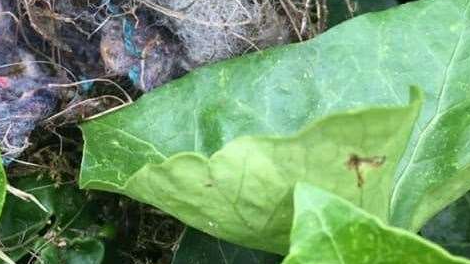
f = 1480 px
Point (179, 29) to the ivy leaf at pixel (264, 174), how far?
Roughly 6.6 centimetres in a straight line.
Give the depth of the ivy leaf at pixel (264, 174) relative to the camera.
I'd estimate 29.3 centimetres.
Could you estimate how far point (217, 106) is from the camera?
About 33.0 centimetres.
please estimate depth for point (179, 29)
It's about 35.1 centimetres away.
